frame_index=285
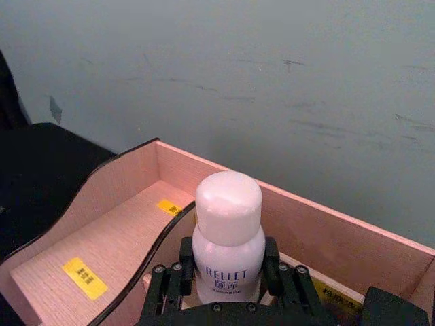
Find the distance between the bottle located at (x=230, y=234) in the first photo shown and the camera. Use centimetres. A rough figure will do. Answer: Estimated at 13 cm.
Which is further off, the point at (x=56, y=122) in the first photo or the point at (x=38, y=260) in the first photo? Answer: The point at (x=56, y=122) in the first photo, I'd say.
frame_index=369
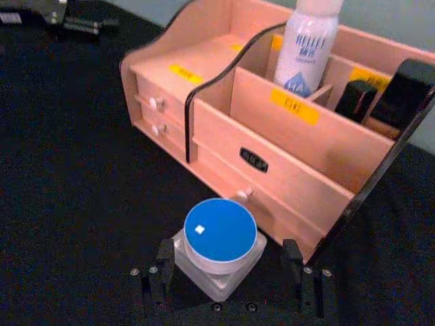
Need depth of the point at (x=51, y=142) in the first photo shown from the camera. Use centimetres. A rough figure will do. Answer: Roughly 61 cm from the viewpoint.
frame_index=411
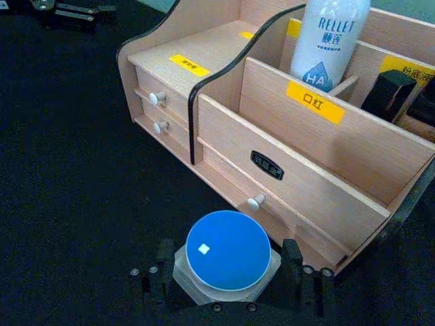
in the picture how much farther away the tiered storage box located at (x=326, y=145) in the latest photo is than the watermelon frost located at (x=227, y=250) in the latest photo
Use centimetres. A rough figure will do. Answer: The tiered storage box located at (x=326, y=145) in the latest photo sits 5 cm further back.
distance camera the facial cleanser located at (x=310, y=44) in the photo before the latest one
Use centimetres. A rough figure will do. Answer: The depth is 22 cm.
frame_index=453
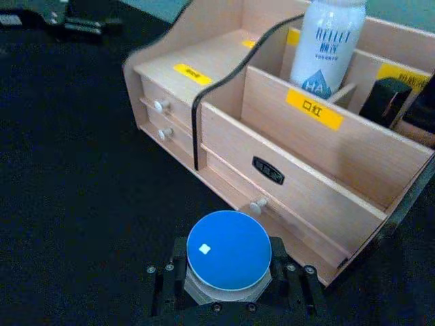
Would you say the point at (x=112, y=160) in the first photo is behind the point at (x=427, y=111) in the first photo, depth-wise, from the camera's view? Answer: yes
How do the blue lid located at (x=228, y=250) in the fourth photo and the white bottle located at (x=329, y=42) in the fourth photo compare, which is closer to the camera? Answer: The nearer one is the blue lid.
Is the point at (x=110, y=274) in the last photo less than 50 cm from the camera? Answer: yes
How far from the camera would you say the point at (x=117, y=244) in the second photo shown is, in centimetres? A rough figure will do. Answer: Looks like 24 cm.
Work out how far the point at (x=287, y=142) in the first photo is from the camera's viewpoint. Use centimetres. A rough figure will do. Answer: Approximately 31 cm.
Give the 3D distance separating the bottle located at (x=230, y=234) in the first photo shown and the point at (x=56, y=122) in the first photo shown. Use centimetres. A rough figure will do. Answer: The distance is about 73 cm.
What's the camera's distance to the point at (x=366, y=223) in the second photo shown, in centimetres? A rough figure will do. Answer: Depth: 27 cm.
